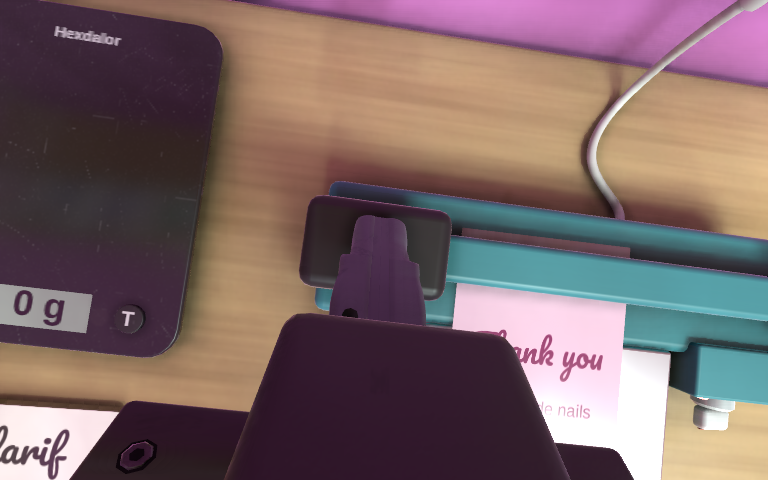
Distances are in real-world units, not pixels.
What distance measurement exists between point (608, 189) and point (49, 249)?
1.234ft

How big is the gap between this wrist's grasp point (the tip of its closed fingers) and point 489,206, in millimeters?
82

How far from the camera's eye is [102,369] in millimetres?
251

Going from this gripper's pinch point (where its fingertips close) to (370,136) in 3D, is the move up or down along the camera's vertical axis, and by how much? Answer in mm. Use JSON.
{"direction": "up", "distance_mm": 72}

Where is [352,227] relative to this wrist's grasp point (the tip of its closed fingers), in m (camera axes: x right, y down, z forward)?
(-0.012, -0.003, 0.004)

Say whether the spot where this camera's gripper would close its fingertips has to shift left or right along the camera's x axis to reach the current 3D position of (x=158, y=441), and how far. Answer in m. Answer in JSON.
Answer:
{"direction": "left", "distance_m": 0.030}

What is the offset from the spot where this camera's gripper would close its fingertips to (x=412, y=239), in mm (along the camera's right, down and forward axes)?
(15, 2, 5)

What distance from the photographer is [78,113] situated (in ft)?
0.79

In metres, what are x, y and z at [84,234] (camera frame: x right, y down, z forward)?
(-0.189, -0.003, 0.237)

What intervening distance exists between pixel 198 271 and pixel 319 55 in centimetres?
17.5

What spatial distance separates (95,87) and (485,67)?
26.6 centimetres

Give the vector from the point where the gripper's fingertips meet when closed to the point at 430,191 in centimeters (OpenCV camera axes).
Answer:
(3.6, -3.2, 10.3)

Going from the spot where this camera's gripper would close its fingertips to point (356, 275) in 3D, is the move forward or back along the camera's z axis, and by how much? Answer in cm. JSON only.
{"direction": "back", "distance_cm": 5.0}

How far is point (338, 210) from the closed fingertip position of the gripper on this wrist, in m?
0.02

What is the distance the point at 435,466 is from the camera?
33 millimetres

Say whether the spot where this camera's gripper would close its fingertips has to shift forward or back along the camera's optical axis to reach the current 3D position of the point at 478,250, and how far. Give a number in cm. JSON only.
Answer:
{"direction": "forward", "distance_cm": 2.1}

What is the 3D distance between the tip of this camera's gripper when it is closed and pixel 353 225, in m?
0.01

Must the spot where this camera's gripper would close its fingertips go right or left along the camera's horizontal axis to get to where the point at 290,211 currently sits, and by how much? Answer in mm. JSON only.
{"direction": "left", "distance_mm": 64}

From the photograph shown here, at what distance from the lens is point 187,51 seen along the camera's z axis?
24.7 centimetres

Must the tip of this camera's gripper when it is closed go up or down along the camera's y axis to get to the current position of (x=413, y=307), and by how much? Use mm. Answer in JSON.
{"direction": "down", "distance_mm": 22}
